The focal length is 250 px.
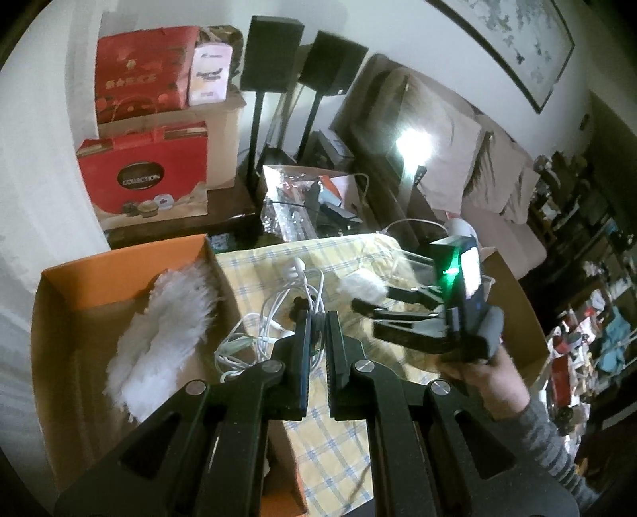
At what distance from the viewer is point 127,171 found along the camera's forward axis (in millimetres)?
388

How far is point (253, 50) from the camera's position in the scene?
0.445 metres

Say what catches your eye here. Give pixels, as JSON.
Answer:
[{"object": "white earphone cable", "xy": [271, 318]}]

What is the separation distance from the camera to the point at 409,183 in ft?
2.157

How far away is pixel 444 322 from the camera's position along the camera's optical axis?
8.25 inches

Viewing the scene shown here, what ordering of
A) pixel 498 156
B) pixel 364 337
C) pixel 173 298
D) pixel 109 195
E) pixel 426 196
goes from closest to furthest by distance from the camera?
pixel 173 298 → pixel 364 337 → pixel 109 195 → pixel 426 196 → pixel 498 156

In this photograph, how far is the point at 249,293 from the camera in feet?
1.080

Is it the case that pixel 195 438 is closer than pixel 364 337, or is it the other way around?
pixel 195 438

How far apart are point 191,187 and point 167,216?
0.360 ft

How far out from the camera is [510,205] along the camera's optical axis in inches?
54.77

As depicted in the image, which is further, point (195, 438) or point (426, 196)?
point (426, 196)

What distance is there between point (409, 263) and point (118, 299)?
1.641 feet

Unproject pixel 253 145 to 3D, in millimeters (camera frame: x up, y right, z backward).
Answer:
(394, -226, -794)

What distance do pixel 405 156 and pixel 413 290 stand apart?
515 millimetres

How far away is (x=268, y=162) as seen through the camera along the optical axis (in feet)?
2.898

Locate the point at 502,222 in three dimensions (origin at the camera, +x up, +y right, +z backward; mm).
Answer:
(242, 1323, -1375)

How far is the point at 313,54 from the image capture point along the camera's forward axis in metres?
0.614

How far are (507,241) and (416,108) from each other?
107.5 cm
